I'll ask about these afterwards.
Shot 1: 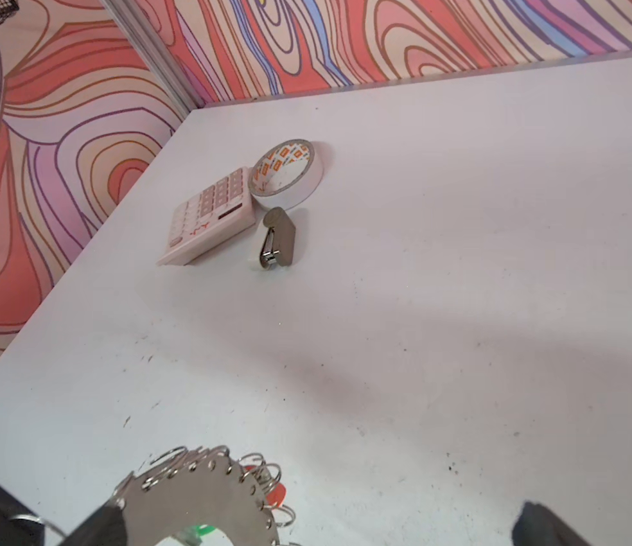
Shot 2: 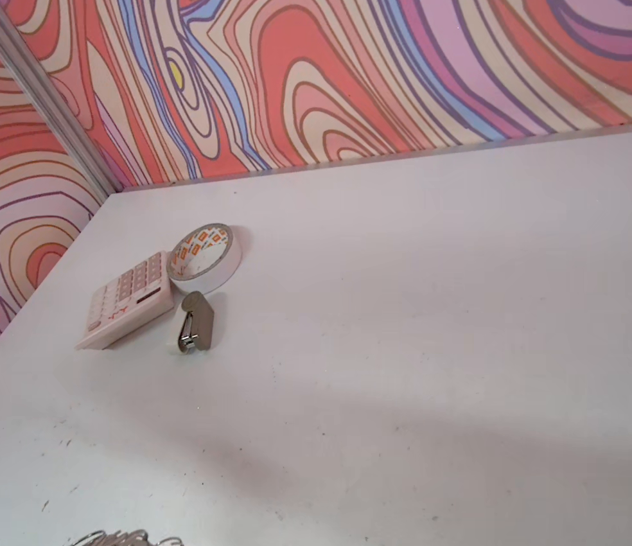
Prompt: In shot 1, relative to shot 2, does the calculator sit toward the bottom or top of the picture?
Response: Top

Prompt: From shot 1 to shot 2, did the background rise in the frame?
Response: No

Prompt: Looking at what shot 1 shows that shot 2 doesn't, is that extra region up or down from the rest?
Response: Down

